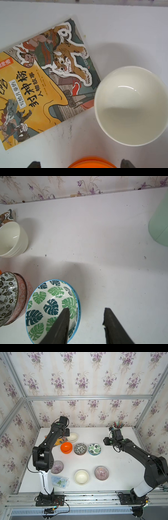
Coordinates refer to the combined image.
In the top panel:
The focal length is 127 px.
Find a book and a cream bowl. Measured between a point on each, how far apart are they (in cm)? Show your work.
Book: pixel (30, 85), depth ≈ 25.7 cm
Cream bowl: pixel (132, 105), depth ≈ 25.3 cm
Gap across the image ≈ 21.0 cm
Depth gap = 25.7 - 25.3 = 0.4 cm
Straight-line distance = sqrt(gap across the image^2 + depth gap^2) = sqrt(21.0^2 + 0.4^2) = 21.0 cm
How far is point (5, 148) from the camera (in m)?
0.256
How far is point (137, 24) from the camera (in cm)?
26.7
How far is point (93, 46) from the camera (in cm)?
26.9
